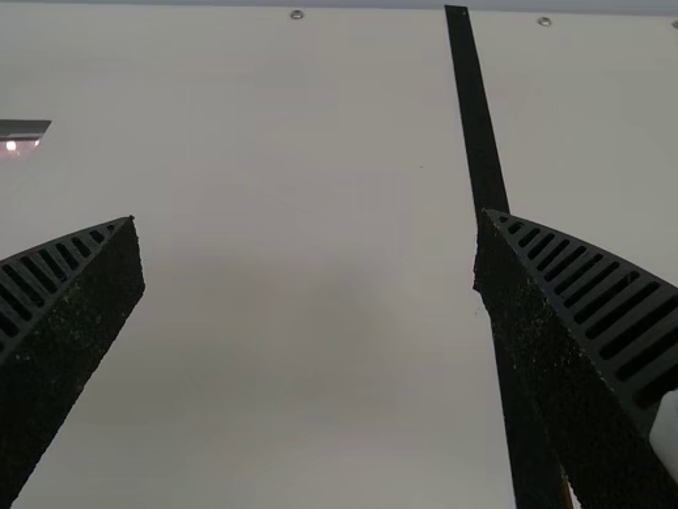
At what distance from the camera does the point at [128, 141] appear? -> 411 millimetres
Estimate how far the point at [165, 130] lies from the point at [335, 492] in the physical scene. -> 308 millimetres
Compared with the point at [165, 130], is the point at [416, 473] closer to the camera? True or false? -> true
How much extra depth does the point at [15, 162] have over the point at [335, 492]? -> 148 millimetres
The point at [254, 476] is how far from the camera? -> 257 millimetres
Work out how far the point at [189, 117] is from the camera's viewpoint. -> 429 millimetres
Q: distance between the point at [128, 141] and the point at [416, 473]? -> 327 millimetres
